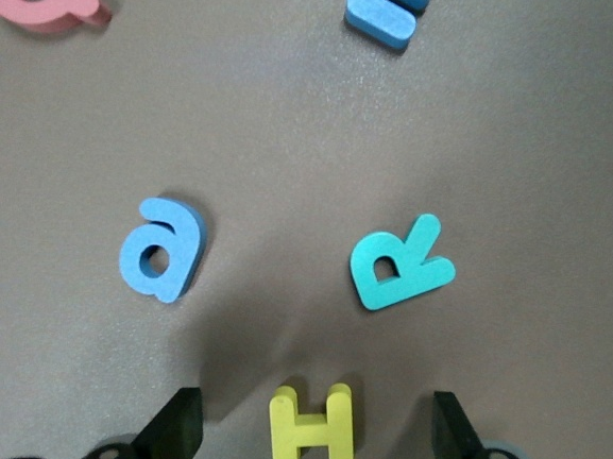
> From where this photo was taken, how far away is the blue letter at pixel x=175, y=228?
13.6 cm
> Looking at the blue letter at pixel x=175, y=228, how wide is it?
2.5 cm
